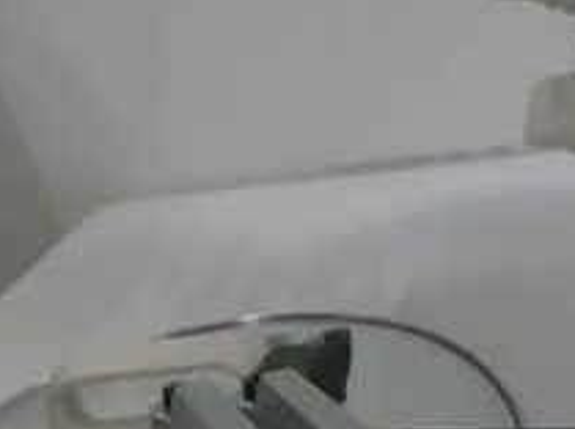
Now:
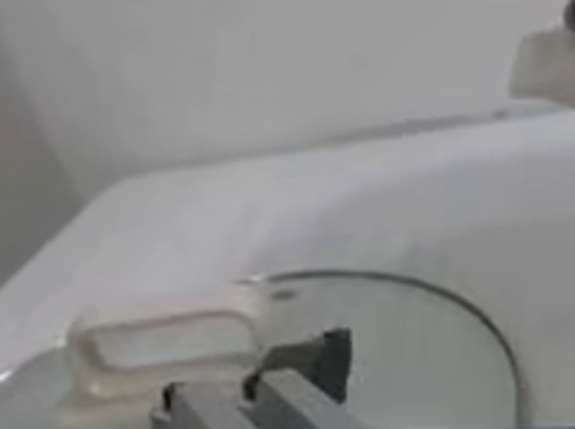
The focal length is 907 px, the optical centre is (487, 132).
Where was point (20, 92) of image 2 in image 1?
[5, 112]
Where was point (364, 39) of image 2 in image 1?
[363, 70]
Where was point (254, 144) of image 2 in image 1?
[245, 173]
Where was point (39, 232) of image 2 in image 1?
[18, 257]
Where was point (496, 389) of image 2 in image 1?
out of view
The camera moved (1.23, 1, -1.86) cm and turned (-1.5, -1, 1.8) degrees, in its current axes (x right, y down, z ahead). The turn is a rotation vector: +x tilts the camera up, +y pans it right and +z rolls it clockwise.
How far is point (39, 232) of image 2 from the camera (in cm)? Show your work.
Match in image 1: (18, 257)
Lens distortion: small
Without the rotation = (18, 257) rotated by (1.5, 1, -1.8) degrees = (43, 246)
Shift in y = 246 - 232 = 14 px
Pixels from centre = 246 - 132 = 114 px
Depth = (focal length × move down - pixels from centre × move ahead) / shift = (907 × 1 - 114 × (-1.86)) / 14 = (907 - (-212.04)) / 14 = 1119.04 / 14 = 79.9 cm
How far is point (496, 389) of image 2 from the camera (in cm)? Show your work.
Match in image 1: out of view, so can't triangulate
Depth by eye ≈ 39.5 cm
